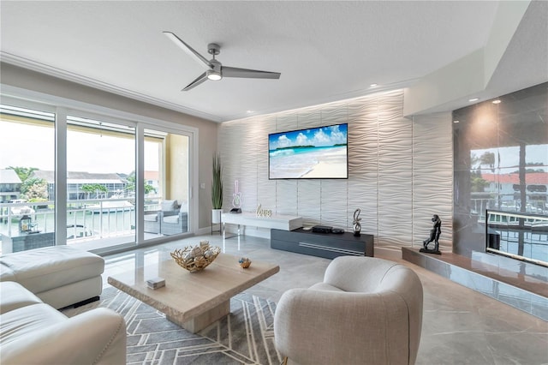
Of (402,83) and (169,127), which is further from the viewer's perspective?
(169,127)

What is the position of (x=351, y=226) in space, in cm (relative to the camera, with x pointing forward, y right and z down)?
(415, 131, 75)

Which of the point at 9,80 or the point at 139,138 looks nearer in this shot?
the point at 9,80

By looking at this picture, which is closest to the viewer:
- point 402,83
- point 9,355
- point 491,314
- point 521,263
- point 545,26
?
point 9,355

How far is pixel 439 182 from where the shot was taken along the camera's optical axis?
351 centimetres

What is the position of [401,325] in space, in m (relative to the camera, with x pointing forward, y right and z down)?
(1.13, 0.59, 0.66)

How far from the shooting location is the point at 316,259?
375 cm

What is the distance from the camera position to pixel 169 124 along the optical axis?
480 centimetres

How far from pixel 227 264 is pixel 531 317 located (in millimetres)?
2678

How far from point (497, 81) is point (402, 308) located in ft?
8.74

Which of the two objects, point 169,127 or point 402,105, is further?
point 169,127

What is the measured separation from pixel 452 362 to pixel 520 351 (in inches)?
21.6

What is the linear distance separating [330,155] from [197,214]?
3.13 meters

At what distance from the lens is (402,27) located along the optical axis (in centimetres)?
229

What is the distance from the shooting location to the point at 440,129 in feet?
11.5

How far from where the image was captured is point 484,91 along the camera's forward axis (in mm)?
2686

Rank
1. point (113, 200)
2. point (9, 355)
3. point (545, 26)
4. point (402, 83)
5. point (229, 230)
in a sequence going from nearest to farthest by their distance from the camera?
point (9, 355)
point (545, 26)
point (402, 83)
point (113, 200)
point (229, 230)

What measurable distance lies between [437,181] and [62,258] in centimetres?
450

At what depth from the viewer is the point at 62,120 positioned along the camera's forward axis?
3506mm

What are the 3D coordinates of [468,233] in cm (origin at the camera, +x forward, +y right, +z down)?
(322, 256, 67)

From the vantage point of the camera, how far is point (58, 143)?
3.47 meters

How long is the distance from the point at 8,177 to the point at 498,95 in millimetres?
6100

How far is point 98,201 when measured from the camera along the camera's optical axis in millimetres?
4074
